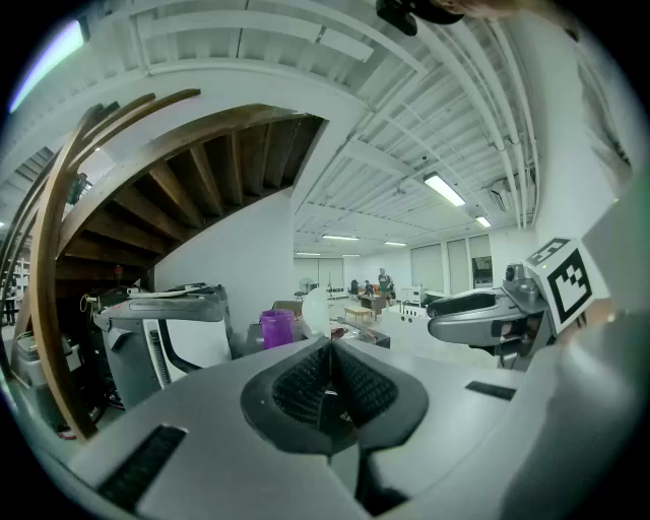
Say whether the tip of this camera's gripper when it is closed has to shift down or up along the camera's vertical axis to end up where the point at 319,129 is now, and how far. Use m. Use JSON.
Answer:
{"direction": "up", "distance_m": 1.312}

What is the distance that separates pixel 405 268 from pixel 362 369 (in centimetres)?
634.3

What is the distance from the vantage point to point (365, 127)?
1.15 m

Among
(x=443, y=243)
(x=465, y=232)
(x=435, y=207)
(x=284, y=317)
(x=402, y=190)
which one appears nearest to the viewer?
(x=284, y=317)

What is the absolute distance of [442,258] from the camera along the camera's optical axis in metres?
4.79

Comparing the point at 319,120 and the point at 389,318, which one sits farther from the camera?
the point at 389,318

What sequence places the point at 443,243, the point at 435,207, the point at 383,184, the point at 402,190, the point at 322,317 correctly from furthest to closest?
1. the point at 443,243
2. the point at 435,207
3. the point at 383,184
4. the point at 402,190
5. the point at 322,317

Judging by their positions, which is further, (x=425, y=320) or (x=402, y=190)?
(x=425, y=320)

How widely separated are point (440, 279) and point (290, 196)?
18.279ft

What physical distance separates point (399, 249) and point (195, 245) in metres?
6.29

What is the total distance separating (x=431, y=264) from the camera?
5.10 m

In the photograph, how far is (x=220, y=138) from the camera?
75.9 centimetres

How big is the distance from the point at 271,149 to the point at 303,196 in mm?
953

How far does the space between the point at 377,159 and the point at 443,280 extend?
513.5cm

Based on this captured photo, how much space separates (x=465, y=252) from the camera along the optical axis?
13.670 feet

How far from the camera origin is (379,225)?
411.5 centimetres

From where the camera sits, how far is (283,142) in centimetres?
120.4

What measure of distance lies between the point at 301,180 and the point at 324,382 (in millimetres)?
2070

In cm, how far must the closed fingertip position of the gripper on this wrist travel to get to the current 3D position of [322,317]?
2.6

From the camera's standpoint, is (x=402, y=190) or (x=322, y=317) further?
(x=402, y=190)

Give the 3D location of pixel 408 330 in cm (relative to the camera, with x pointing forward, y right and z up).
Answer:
(281.8, 169.6, -142.3)

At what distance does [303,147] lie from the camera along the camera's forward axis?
146.4 cm

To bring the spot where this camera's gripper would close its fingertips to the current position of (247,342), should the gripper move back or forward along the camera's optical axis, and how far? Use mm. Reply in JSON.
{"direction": "forward", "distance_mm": 584}

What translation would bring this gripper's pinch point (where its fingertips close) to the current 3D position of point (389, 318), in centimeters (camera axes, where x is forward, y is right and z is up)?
(321.3, 144.9, -126.2)

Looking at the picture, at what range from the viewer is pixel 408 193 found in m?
2.44

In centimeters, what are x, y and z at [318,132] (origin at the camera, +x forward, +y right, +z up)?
(121.6, -8.1, 124.2)

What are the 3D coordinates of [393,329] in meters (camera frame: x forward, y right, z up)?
(3.189, 1.520, -1.544)
